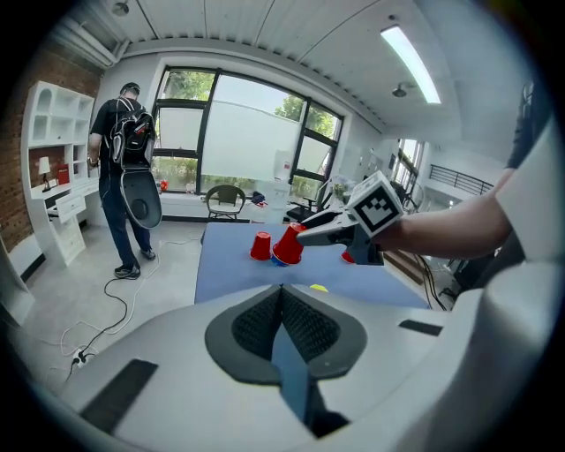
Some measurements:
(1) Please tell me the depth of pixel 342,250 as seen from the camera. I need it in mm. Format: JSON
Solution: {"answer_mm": 595}
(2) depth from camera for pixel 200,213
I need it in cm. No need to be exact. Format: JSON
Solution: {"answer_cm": 197}
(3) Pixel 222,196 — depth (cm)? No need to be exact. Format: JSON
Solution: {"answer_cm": 189}
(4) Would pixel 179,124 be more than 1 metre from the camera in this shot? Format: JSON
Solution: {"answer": true}
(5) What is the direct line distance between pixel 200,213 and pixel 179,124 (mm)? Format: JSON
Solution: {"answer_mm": 1525}
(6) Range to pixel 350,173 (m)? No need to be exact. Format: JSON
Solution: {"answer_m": 2.38}
